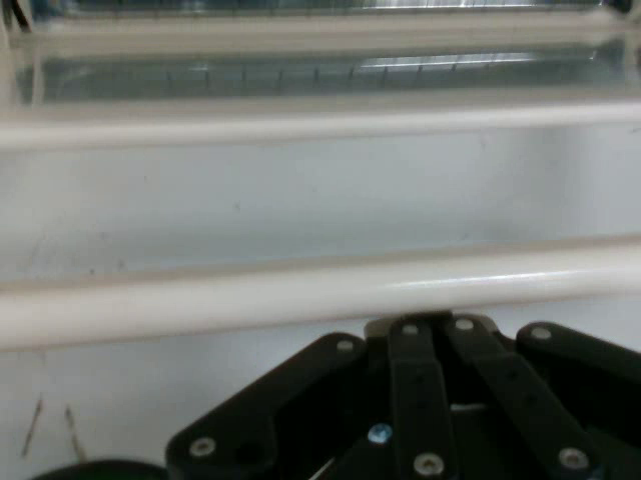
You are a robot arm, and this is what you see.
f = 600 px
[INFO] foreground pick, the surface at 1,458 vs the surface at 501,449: the surface at 501,449
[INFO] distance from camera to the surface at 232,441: 10.6 cm
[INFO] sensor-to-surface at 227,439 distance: 10.6 cm
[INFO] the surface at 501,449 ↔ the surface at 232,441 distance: 4.7 cm
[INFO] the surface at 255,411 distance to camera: 11.5 cm
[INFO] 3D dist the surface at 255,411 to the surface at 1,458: 16.8 cm
